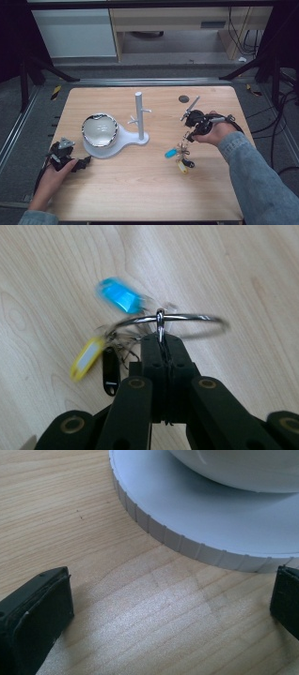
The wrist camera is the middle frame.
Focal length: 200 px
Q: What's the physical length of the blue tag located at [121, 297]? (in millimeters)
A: 50
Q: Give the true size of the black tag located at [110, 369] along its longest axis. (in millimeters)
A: 48
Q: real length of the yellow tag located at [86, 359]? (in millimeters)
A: 49
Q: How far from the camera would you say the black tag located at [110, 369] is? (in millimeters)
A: 196
